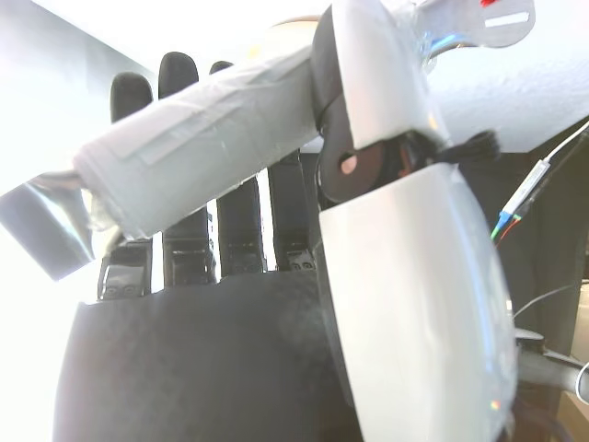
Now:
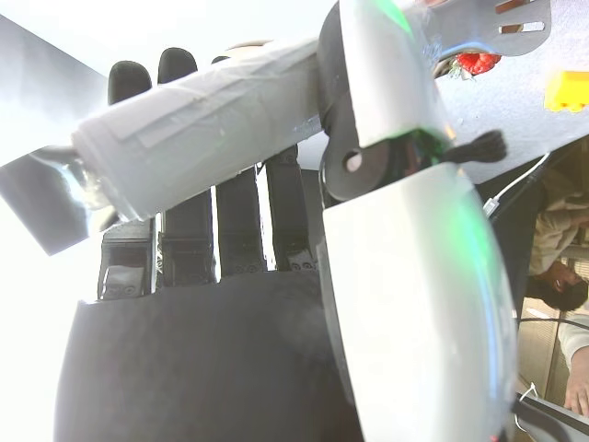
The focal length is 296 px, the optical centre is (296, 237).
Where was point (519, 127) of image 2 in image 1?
[567, 80]
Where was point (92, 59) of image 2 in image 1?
[141, 53]
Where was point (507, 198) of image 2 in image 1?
[558, 159]
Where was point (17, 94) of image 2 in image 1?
[79, 90]
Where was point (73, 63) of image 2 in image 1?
[124, 59]
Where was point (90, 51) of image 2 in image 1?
[140, 44]
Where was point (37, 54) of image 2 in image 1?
[93, 53]
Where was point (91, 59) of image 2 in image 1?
[140, 53]
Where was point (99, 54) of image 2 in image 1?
[148, 47]
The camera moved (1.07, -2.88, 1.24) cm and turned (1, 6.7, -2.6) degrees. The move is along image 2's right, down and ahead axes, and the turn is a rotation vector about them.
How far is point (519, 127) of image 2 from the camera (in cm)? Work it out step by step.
Same point in image 1: (567, 80)
Lens distortion: too large to triangulate
Depth by eye ≈ 34.3 cm
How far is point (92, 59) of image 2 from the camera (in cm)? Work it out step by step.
Same point in image 1: (141, 53)
Lens distortion: too large to triangulate
Depth by eye ≈ 32.7 cm
